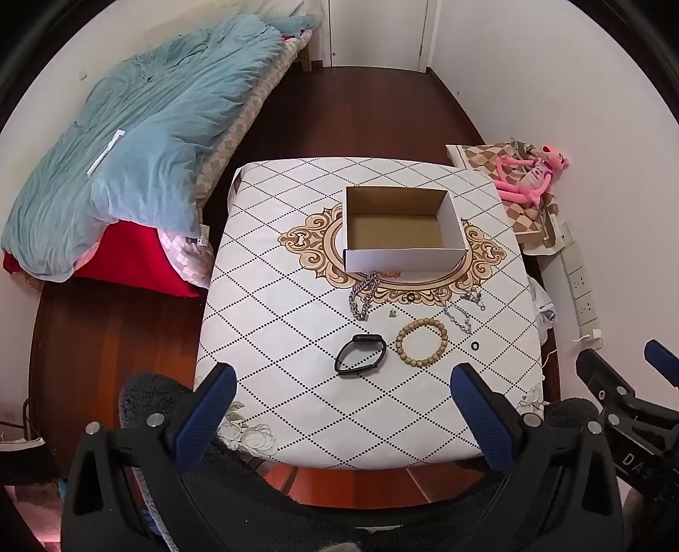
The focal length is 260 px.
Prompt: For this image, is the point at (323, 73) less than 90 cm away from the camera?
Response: no

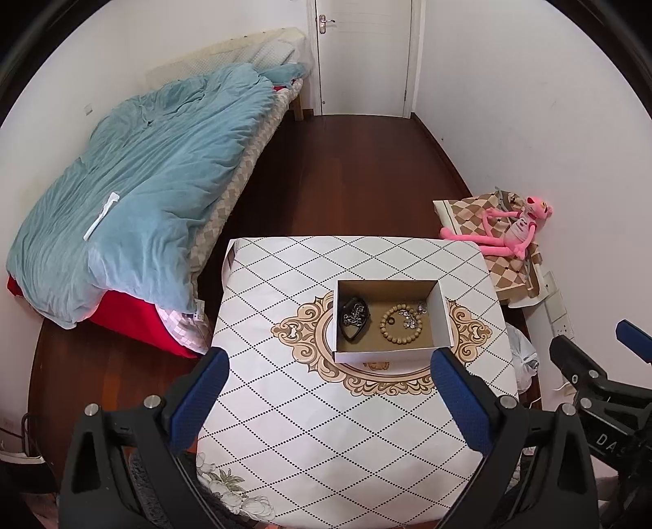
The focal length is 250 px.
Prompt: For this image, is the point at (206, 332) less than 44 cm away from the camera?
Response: no

